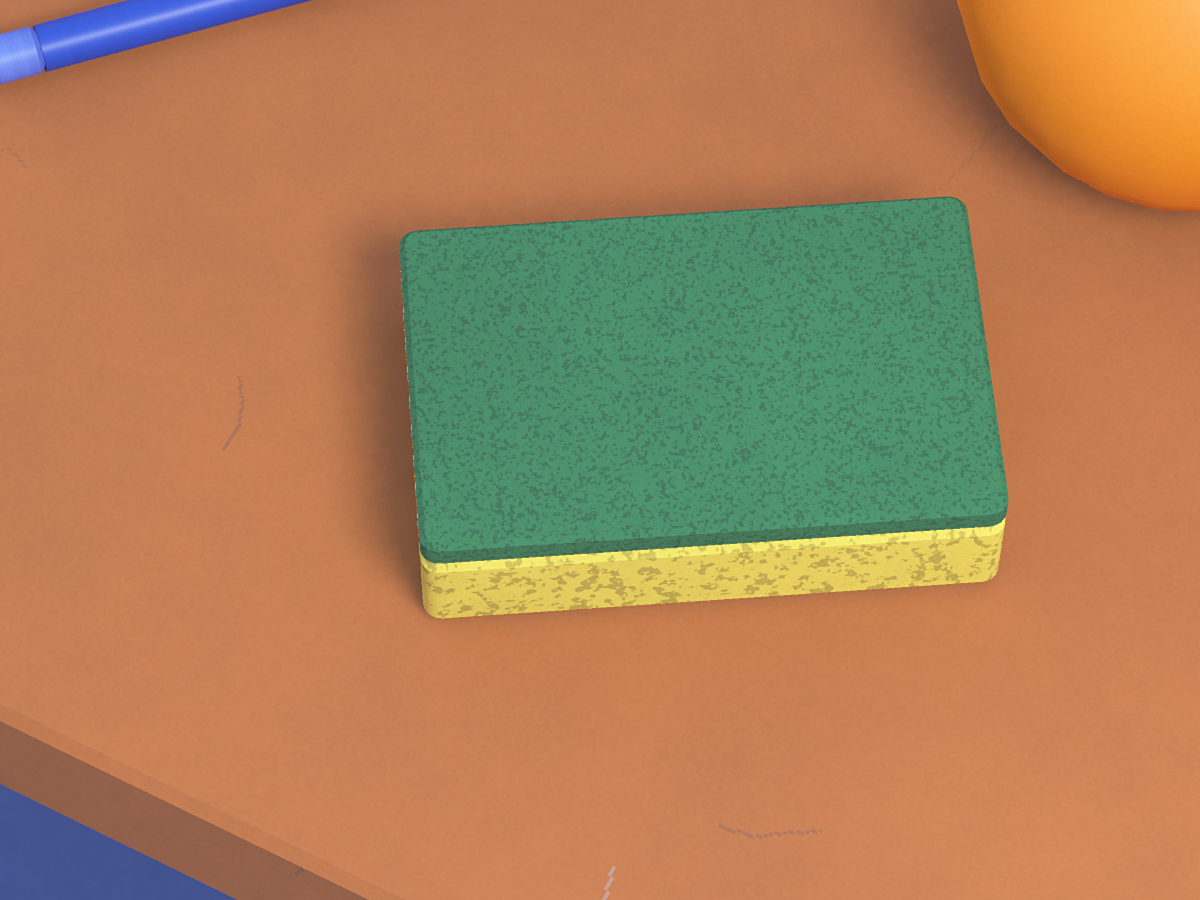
The sponge near (700, 407) is at a depth of 777mm.
The spot at pixel (18, 274) has a depth from the camera of 821mm.
From the lens, the spot at pixel (895, 262) is about 792mm away.
The estimated depth of the spot at pixel (1015, 21) from the camera is 786mm.
